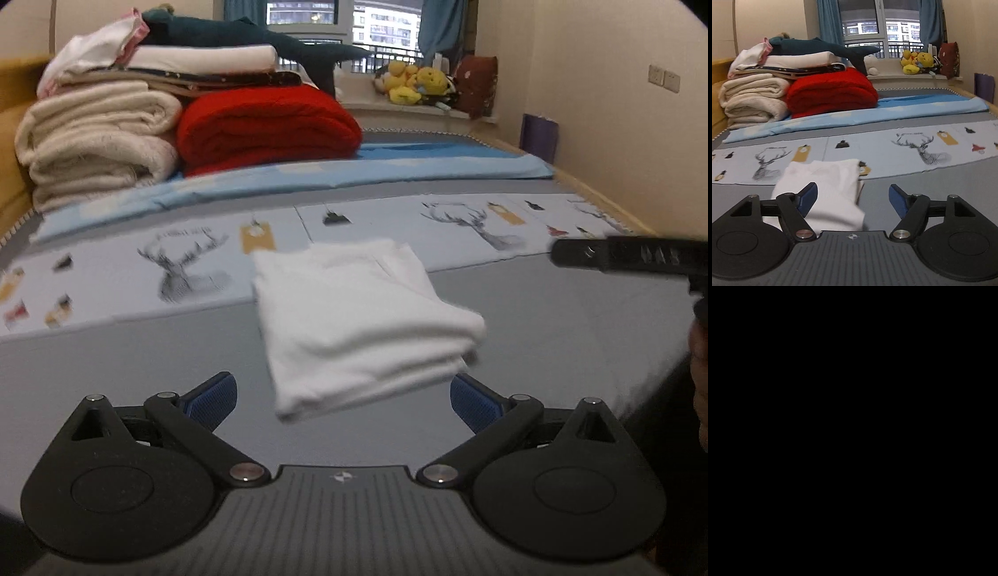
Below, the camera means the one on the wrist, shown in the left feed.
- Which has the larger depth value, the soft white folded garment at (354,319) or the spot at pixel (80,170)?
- The spot at pixel (80,170).
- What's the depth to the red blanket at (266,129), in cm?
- 84.3 cm.
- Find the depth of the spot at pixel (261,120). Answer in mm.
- 822 mm.
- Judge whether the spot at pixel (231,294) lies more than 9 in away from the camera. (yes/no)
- Yes.
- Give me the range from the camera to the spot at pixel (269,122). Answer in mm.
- 833 mm.
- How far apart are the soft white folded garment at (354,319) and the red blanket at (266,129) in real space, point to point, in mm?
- 736 mm.
